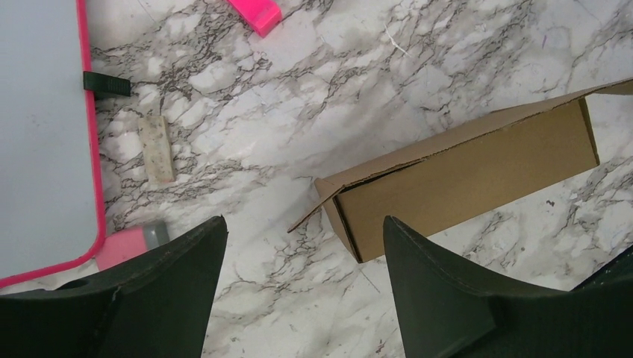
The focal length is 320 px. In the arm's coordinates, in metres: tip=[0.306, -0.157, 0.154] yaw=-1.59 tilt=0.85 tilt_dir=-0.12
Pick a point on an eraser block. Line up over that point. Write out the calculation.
Eraser block: pixel (260, 19)
Where the gripper would land: (292, 199)
Offset right in the image ≈ -0.027 m
Offset up in the image ≈ 0.147 m
Image right, in the arm's axes = (cos(yaw), sin(yaw)) = (cos(-1.59), sin(-1.59)) = (-0.019, -1.000)
Image up, in the arm's axes = (-sin(yaw), cos(yaw)) = (1.000, -0.019)
Move = offset right * image right + offset up * image up = -0.027 * (-0.019, -1.000) + 0.147 * (1.000, -0.019) = (0.148, 0.024) m
Target = tip + move = (0.306, -0.157) + (0.148, 0.024) = (0.454, -0.133) m
Distance to move = sqrt(0.148^2 + 0.024^2) = 0.150 m
Lined up to begin with (within 0.02 m)? 0.150 >= 0.02, so no
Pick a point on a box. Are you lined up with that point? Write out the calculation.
Box: pixel (473, 168)
Where the gripper would land: (292, 199)
Offset right in the image ≈ 0.111 m
Offset up in the image ≈ 0.026 m
Image right, in the arm's axes = (cos(yaw), sin(yaw)) = (cos(-1.59), sin(-1.59)) = (-0.019, -1.000)
Image up, in the arm's axes = (-sin(yaw), cos(yaw)) = (1.000, -0.019)
Move = offset right * image right + offset up * image up = 0.111 * (-0.019, -1.000) + 0.026 * (1.000, -0.019) = (0.024, -0.111) m
Target = tip + move = (0.306, -0.157) + (0.024, -0.111) = (0.330, -0.268) m
Distance to move = sqrt(0.024^2 + (-0.111)^2) = 0.114 m
Lined up (within 0.02 m)? 0.114 >= 0.02, so no
